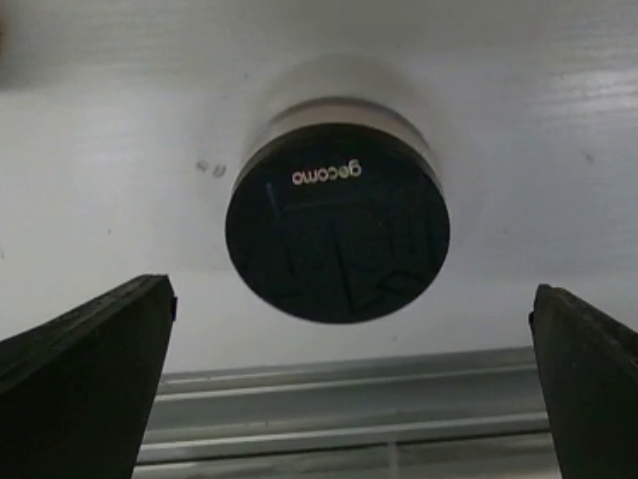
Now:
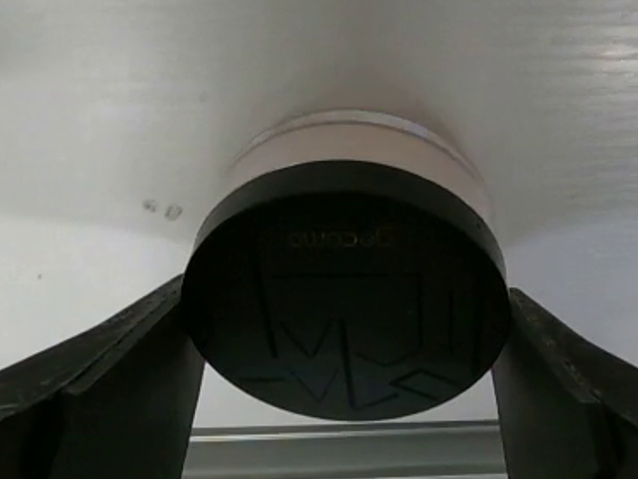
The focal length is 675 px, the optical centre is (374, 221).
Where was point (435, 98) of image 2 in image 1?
[415, 73]
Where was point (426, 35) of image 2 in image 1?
[407, 25]
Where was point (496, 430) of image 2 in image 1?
[479, 364]
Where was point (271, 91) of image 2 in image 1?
[294, 71]
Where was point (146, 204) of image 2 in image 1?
[198, 165]
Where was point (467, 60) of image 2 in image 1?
[438, 43]
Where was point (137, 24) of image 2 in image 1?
[197, 23]
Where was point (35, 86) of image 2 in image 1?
[117, 73]
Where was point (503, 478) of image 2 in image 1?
[489, 416]
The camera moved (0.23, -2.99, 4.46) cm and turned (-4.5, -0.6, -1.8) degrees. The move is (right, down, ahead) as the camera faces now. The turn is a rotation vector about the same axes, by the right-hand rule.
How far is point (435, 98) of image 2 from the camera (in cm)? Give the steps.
Same point in image 1: (415, 73)
Lens distortion: small
With the camera's turn undone = (415, 73) rotated by (4.5, 0.6, 1.8) degrees = (429, 18)
Shift in y = 18 - 98 = -80 px
Pixels from centre = 18 - 221 = -203 px
Depth = (focal length * move down - pixels from centre * move ahead) / shift = (675 * (-2.99) - (-203) * 4.46) / (-80) = (-2018.25 - (-905.38)) / (-80) = -1112.87 / (-80) = 13.9 cm
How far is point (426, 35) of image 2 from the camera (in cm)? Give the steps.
Same point in image 1: (407, 25)
Lens distortion: small
With the camera's turn undone = (407, 25) rotated by (4.5, 0.6, 1.8) degrees = (422, -33)
Shift in y = -33 - 35 = -68 px
Pixels from centre = -33 - 221 = -254 px
Depth = (focal length * move down - pixels from centre * move ahead) / shift = (675 * (-2.99) - (-254) * 4.46) / (-68) = (-2018.25 - (-1132.84)) / (-68) = -885.41 / (-68) = 13.0 cm
